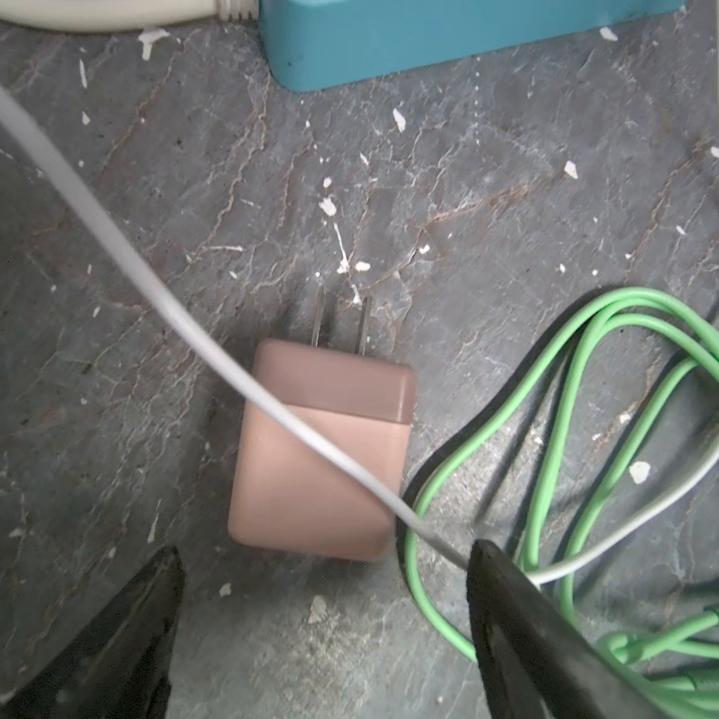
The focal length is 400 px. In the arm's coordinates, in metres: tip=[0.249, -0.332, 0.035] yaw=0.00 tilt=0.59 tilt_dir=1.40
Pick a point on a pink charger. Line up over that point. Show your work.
Pink charger: pixel (313, 473)
Spot straight below the gripper: (327, 570)
Gap right in the picture ≈ -0.004 m
Gap up in the picture ≈ 0.022 m
Picture right, in the arm's axes = (cos(yaw), sin(yaw)) = (cos(0.00), sin(0.00)) = (1.000, 0.000)
Picture up, in the arm's axes = (-sin(yaw), cos(yaw)) = (0.000, 1.000)
Move = gap right × picture right + gap up × picture up = -0.004 × (1.000, 0.000) + 0.022 × (0.000, 1.000) = (-0.004, 0.022) m
New position = tip + move = (0.249, -0.332) + (-0.004, 0.022) = (0.245, -0.310) m
Distance to move = √((-0.004)² + 0.022²) = 0.022 m
Lined up before the move (within 0.02 m)? 0.022 ≥ 0.02, so no
